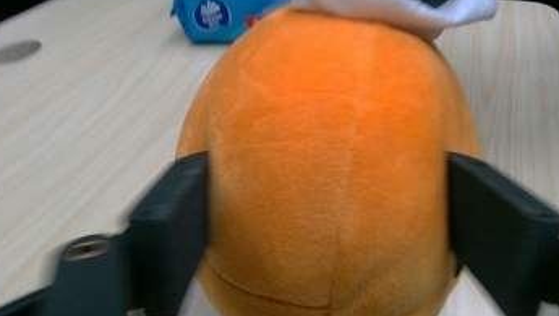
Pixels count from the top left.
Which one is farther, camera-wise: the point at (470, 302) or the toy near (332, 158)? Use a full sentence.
Measured from the camera, the farther of the point at (470, 302) and the toy near (332, 158) is the point at (470, 302).
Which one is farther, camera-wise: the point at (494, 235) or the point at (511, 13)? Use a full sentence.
Measured from the camera, the farther of the point at (494, 235) and the point at (511, 13) is the point at (511, 13).
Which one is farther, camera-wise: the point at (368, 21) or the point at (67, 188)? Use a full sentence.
Measured from the camera, the farther of the point at (368, 21) and the point at (67, 188) is the point at (67, 188).
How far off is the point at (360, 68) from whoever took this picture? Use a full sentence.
The camera is separated from the point at (360, 68) by 82 mm.
